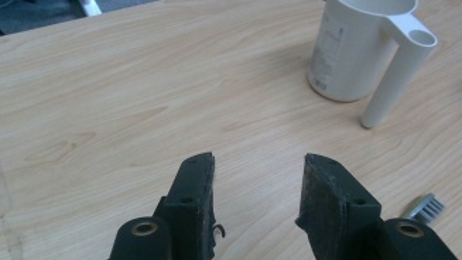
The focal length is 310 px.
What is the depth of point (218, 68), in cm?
34.8
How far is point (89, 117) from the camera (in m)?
0.294
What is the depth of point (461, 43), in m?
0.410
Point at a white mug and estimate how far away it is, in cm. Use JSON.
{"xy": [363, 24], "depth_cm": 25.5}
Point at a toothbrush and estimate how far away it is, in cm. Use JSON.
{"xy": [424, 208], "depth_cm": 24.7}
